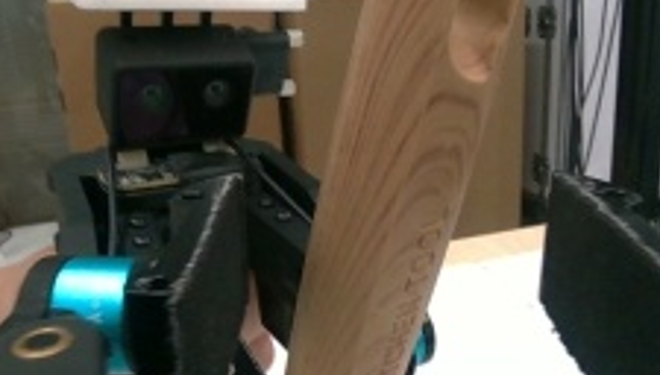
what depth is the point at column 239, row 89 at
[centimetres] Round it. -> 20
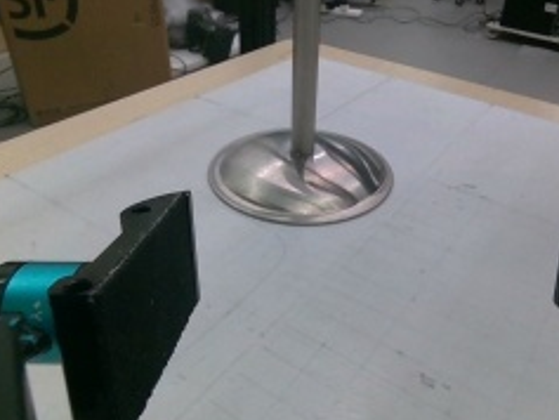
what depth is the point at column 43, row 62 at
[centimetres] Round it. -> 177
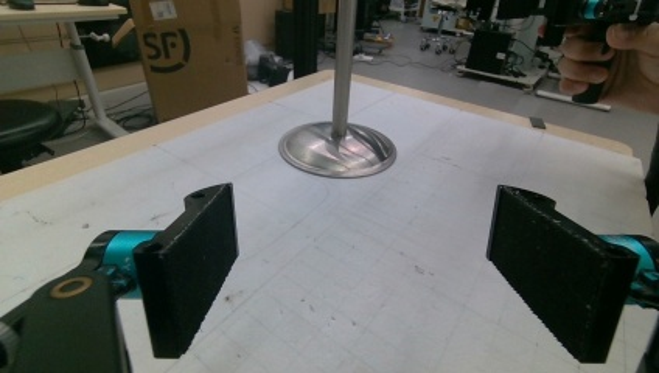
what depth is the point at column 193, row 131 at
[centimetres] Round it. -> 45
